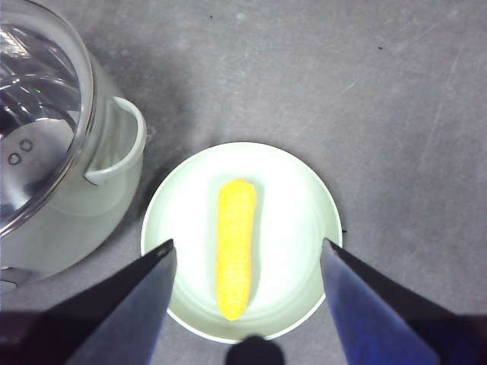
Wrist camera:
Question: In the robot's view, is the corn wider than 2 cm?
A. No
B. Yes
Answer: B

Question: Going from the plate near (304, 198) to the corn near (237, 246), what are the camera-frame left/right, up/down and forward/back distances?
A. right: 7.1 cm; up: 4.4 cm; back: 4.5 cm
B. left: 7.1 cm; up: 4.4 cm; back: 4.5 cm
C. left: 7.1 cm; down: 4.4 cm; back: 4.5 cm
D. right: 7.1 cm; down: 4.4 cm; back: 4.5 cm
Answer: C

